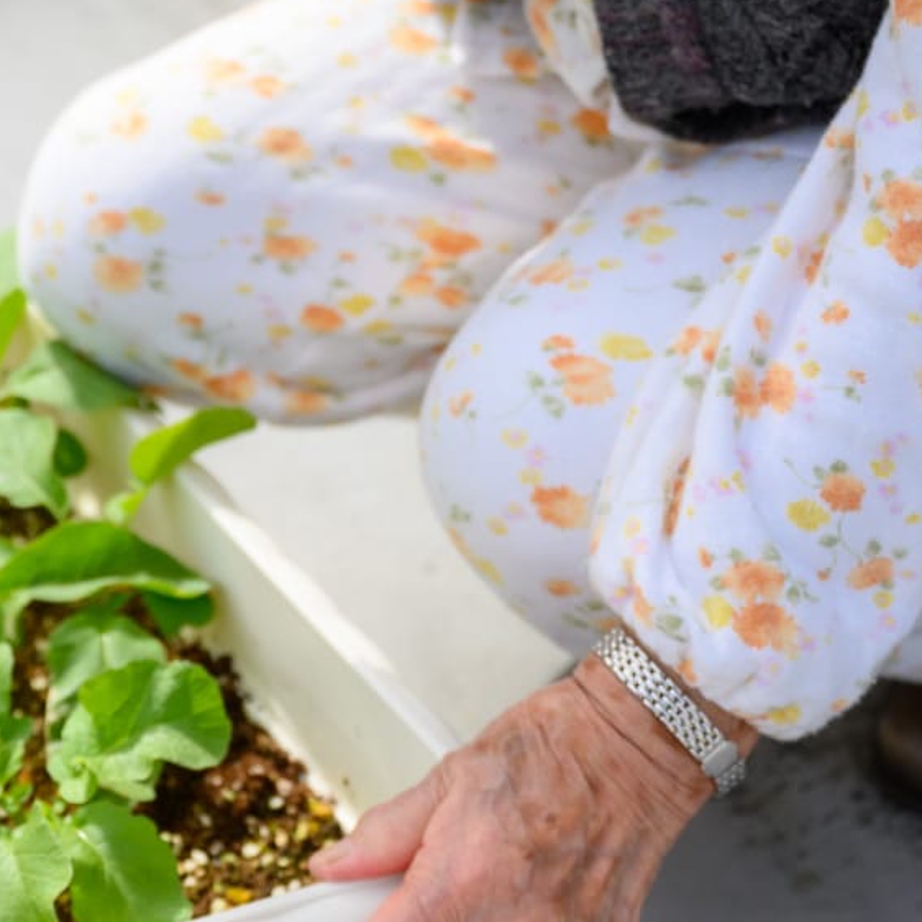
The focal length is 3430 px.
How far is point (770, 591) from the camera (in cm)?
113.2
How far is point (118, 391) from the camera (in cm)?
141.6
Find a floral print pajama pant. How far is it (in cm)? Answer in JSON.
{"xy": [525, 317], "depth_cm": 129.5}
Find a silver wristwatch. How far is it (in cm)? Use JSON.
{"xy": [673, 707], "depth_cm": 115.4}
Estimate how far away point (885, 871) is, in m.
1.385
